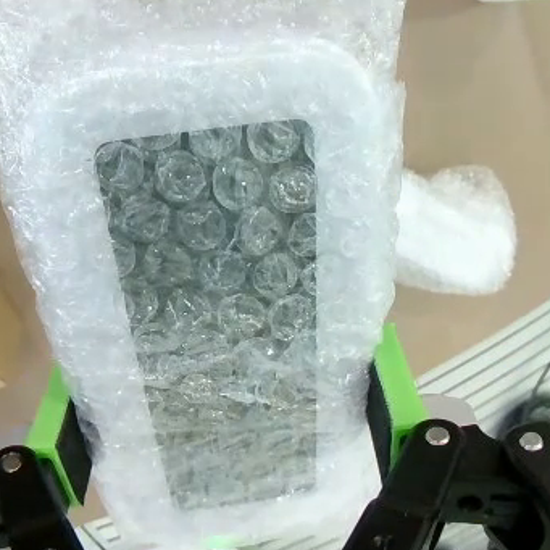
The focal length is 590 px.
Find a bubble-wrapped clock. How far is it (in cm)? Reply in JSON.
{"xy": [195, 142], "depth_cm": 10.1}
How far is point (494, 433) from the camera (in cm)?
75.4
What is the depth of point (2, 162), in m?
0.101
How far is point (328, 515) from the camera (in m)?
0.145
